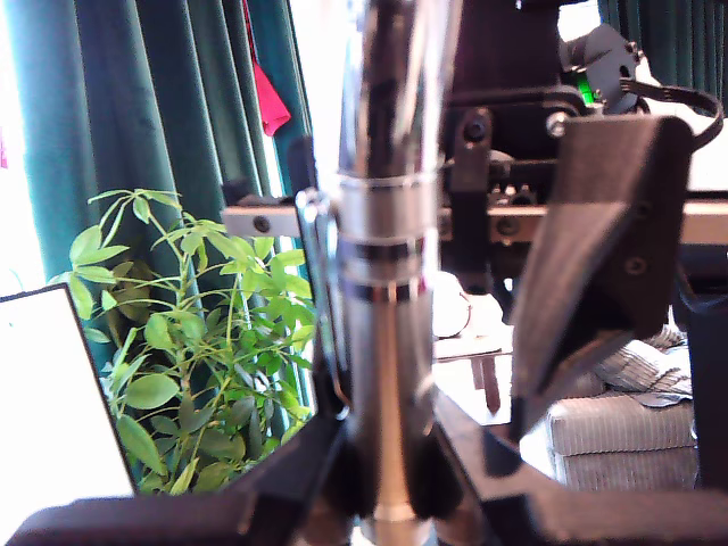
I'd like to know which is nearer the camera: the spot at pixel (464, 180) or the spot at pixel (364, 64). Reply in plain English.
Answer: Going with the spot at pixel (364, 64).
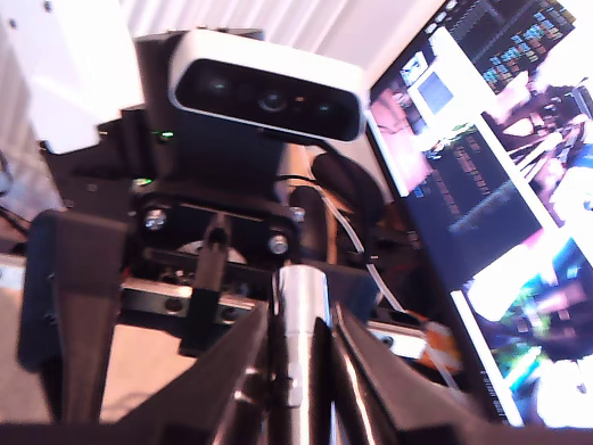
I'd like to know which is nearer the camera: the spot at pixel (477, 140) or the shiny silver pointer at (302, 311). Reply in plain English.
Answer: Going with the shiny silver pointer at (302, 311).
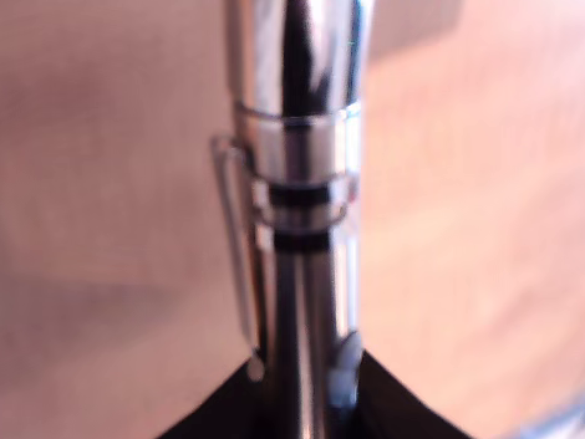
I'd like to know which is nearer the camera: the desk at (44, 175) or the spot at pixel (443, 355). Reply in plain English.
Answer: Going with the desk at (44, 175).
